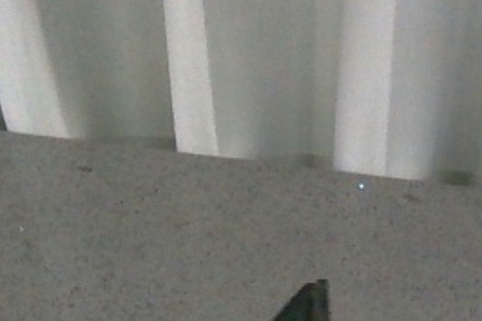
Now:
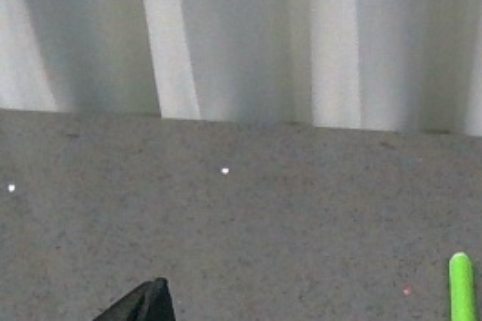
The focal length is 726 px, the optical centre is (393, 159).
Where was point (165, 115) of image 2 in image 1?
[181, 149]
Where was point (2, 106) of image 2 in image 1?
[11, 128]
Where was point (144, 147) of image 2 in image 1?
[159, 187]
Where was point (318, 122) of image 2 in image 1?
[339, 165]
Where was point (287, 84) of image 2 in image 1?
[308, 120]
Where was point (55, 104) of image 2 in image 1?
[66, 130]
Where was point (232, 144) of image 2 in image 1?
[252, 188]
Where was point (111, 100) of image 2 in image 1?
[124, 126]
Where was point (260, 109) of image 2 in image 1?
[279, 145]
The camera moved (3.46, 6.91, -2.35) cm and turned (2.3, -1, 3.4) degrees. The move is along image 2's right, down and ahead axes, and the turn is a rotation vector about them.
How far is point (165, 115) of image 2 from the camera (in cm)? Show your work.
Same point in image 1: (181, 149)
Lens distortion: small
With the camera's turn undone = (181, 149) rotated by (-2.3, 1, -3.4) degrees = (195, 190)
Shift in y = 190 - 115 = 75 px
Pixels from centre = 190 - 159 = 31 px
Depth = (focal length · move down - pixels from centre · move ahead) / shift = (726 · 6.91 - 31 · (-2.35)) / 75 = (5016.66 - (-72.85)) / 75 = 5089.51 / 75 = 67.9 cm
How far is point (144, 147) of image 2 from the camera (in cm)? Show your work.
Same point in image 1: (159, 187)
Lens distortion: small
With the camera's turn undone = (159, 187) rotated by (-2.3, 1, -3.4) degrees = (175, 229)
Shift in y = 229 - 147 = 82 px
Pixels from centre = 229 - 159 = 70 px
Depth = (focal length · move down - pixels from centre · move ahead) / shift = (726 · 6.91 - 70 · (-2.35)) / 82 = (5016.66 - (-164.5)) / 82 = 5181.16 / 82 = 63.2 cm
